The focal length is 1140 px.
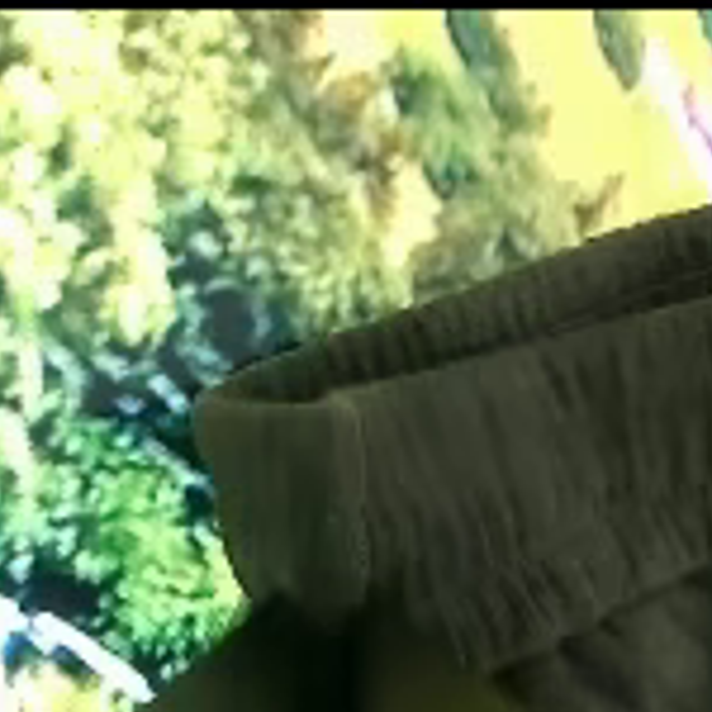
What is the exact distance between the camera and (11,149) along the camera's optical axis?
19.2 centimetres

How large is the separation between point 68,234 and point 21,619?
0.216ft

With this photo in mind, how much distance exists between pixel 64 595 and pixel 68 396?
1.33 inches

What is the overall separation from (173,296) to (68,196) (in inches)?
0.99

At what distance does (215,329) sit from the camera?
20.9cm

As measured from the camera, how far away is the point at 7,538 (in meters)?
0.18

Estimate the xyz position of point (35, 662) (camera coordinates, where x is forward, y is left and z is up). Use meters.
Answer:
(0.184, 0.053, -0.051)

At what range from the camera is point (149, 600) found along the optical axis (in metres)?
0.20

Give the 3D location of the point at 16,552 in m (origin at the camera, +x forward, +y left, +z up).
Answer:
(0.184, 0.056, -0.033)

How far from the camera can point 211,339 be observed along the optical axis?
20.8 cm

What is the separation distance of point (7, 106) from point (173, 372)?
0.05 m

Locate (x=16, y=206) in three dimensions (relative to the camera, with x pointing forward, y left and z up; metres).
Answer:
(0.191, 0.057, 0.025)

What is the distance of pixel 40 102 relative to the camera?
7.69 inches

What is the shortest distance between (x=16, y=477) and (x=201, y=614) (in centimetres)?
4.2

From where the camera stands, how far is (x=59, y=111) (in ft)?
0.65

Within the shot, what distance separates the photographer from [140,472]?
198mm

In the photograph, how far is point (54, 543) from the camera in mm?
188
